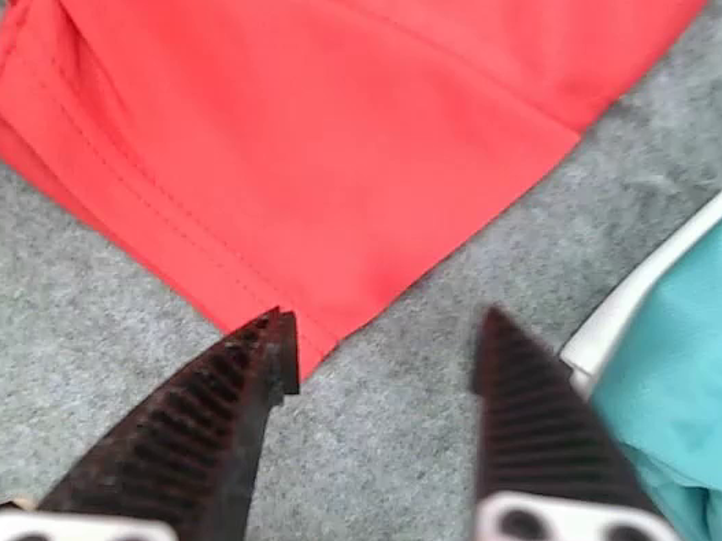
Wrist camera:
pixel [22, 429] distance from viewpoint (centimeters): 17.6
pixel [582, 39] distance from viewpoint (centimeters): 16.4
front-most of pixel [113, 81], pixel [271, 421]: pixel [113, 81]
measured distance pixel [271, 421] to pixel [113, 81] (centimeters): 10.3
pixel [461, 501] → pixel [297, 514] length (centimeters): 5.2
